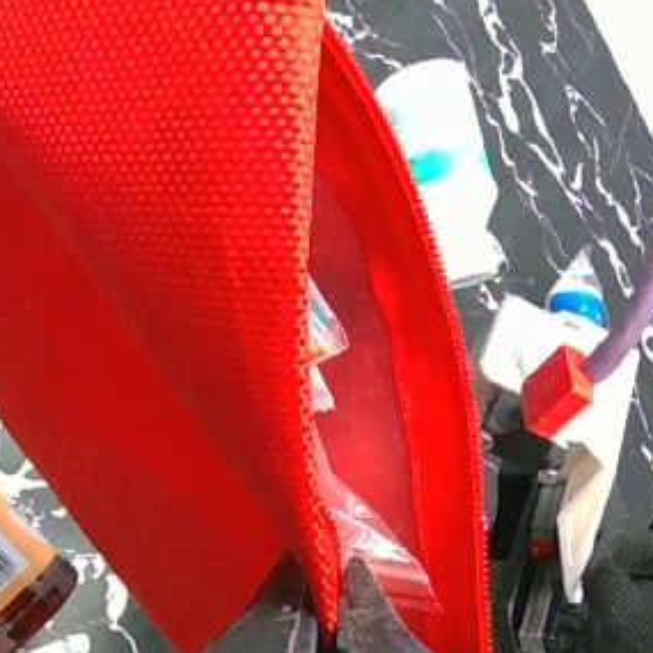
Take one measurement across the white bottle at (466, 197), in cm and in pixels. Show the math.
Real size ≈ 10.2 cm
Edges: (414, 64), (496, 273)
Apparent size = √((496 - 414)² + (273 - 64)²) = 225 px
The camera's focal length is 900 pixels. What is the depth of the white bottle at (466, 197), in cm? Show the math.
Distance from the camera = focal length · real size / apparent size = 900 · 10.2 / 225 = 40.8 cm
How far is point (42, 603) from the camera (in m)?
0.26
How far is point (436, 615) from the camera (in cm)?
18.0
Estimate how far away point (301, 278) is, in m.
0.10
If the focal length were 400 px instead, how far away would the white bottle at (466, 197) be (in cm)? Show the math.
Distance from the camera = focal length · real size / apparent size = 400 · 10.2 / 225 = 18.1 cm
